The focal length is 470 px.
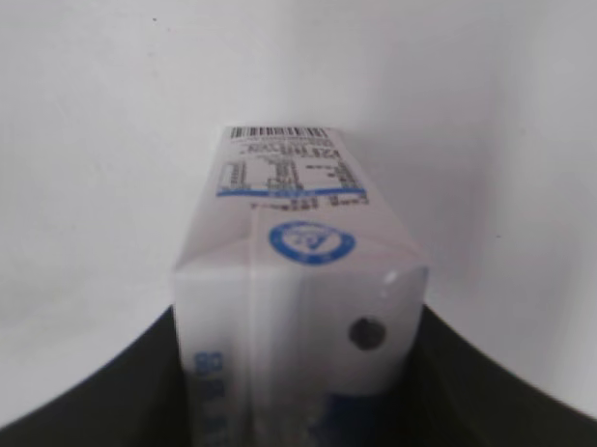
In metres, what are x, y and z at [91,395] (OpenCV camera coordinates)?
(-0.030, 0.025, 0.070)

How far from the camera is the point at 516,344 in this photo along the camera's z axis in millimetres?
179

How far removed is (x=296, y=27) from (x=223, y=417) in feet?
0.335

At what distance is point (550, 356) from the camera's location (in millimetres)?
181

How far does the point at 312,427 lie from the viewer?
0.264ft

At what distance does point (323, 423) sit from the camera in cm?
8.0

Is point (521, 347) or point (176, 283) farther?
point (521, 347)

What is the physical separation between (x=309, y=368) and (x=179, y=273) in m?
0.025

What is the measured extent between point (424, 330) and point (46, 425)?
0.062 metres

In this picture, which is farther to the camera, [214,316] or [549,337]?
[549,337]

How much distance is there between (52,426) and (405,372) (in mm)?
55

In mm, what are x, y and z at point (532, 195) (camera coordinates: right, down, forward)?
(77, -9, 157)

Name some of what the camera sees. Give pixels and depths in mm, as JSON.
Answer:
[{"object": "milk", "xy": [299, 315], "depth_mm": 70}]

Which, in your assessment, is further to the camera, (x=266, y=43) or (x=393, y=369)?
(x=266, y=43)

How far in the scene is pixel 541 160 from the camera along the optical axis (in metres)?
0.152

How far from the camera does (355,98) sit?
0.460 ft

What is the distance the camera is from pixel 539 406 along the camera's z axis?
0.066m

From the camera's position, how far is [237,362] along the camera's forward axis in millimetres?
74
